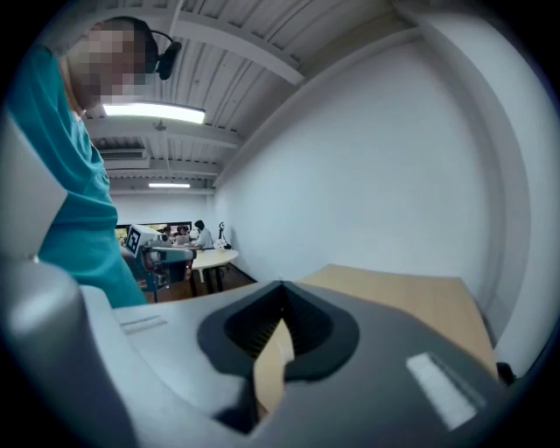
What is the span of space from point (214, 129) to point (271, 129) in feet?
3.705

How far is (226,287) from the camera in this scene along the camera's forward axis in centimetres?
213.6

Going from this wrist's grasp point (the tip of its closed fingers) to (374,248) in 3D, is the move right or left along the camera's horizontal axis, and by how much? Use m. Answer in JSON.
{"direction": "right", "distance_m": 0.672}

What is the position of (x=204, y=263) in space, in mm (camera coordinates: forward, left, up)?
(1252, 821, -457)

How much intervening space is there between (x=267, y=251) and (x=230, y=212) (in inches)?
63.90

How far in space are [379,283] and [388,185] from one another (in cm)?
62.2

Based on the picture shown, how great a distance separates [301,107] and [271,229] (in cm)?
154.4

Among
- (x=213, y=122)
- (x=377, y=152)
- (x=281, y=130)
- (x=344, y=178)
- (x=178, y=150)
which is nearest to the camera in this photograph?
(x=377, y=152)

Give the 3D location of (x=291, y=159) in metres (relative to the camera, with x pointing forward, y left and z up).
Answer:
(1.389, -0.116, 0.685)

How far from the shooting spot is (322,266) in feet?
3.853

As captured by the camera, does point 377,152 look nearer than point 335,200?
Yes

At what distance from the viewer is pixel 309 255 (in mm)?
1291

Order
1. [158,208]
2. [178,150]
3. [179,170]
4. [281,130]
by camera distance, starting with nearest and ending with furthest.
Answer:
[281,130] → [178,150] → [179,170] → [158,208]

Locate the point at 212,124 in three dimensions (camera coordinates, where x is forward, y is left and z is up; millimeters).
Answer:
(1867, 1224, 1706)

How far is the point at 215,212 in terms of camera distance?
4.129 metres

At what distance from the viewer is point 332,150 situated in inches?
39.82

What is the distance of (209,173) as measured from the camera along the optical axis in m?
3.399

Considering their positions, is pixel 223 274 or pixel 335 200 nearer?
pixel 335 200

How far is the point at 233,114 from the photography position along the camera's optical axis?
1.717m

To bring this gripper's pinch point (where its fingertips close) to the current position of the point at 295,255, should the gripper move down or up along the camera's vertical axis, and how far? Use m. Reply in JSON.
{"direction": "down", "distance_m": 0.340}

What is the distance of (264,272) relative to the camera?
6.501 ft

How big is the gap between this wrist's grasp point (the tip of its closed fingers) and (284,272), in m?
1.612

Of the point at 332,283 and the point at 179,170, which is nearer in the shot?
the point at 332,283

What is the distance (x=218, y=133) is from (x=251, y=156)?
76.7 cm

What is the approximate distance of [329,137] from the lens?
40.02 inches

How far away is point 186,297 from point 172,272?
221.8 centimetres

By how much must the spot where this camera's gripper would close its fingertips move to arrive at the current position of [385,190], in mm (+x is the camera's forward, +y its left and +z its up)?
(630, -703, 259)
